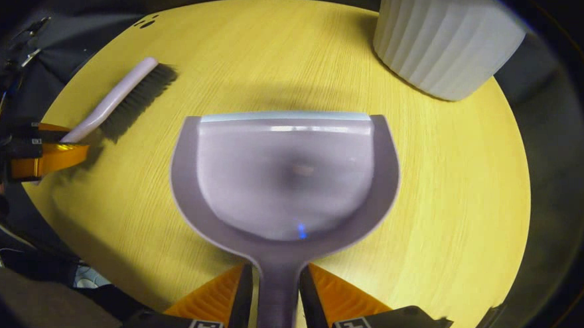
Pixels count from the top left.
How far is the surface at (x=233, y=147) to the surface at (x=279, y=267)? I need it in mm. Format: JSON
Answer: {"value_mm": 118}
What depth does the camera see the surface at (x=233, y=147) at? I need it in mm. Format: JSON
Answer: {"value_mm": 181}
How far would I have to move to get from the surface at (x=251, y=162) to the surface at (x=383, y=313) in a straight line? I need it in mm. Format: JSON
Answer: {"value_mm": 158}
